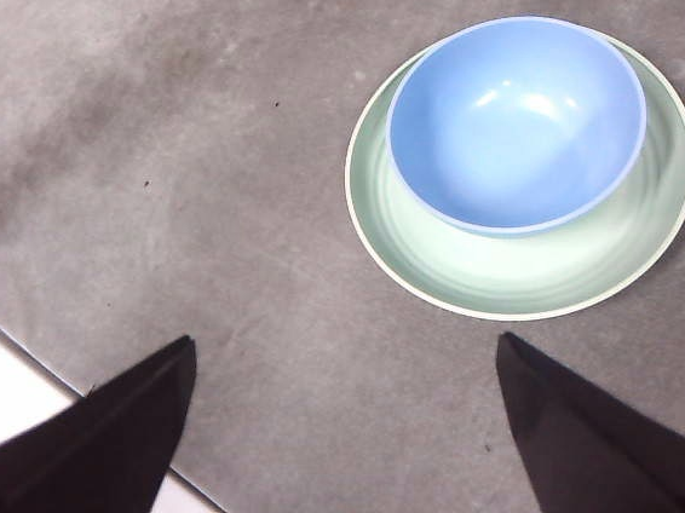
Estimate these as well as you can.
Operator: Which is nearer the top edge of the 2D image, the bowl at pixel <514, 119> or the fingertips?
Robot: the bowl at pixel <514, 119>
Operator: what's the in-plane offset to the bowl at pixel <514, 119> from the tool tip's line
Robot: right by 11.1 cm / up by 0.4 cm
